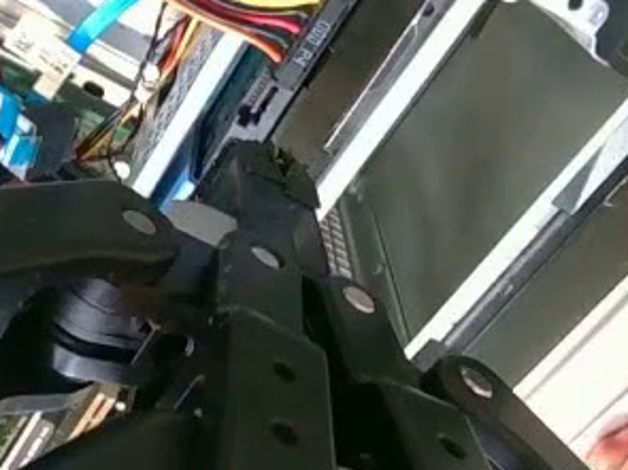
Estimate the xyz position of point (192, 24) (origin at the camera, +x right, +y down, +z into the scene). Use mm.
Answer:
(-38, -66, 264)

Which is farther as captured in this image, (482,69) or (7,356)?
(482,69)

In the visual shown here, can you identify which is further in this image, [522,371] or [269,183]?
[522,371]

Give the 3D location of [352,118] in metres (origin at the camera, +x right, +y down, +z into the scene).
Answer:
(0.008, -0.027, 0.201)

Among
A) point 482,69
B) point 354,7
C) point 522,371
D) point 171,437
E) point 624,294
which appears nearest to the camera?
point 171,437

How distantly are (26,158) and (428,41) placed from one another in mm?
91

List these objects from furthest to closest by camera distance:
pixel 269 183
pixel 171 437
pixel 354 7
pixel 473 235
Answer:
pixel 473 235
pixel 354 7
pixel 269 183
pixel 171 437

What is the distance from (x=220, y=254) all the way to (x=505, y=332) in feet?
0.34

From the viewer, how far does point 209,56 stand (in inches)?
7.92

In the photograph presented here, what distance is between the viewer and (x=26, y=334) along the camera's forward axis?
0.10 meters

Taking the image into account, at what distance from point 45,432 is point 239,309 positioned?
259mm

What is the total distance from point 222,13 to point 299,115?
0.03 m

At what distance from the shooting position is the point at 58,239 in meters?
0.10

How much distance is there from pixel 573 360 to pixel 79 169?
0.28 meters

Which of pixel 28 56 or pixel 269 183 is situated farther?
pixel 28 56

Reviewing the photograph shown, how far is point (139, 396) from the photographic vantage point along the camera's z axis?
10.7 centimetres

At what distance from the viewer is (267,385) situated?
0.289ft

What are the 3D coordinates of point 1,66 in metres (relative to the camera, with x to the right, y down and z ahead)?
(-0.111, -0.060, 0.288)

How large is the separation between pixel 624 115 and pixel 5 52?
20.3 centimetres

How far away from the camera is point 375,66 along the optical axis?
19.5 cm

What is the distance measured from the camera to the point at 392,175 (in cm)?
34.5

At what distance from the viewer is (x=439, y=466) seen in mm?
92

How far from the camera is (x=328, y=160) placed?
20.6 cm
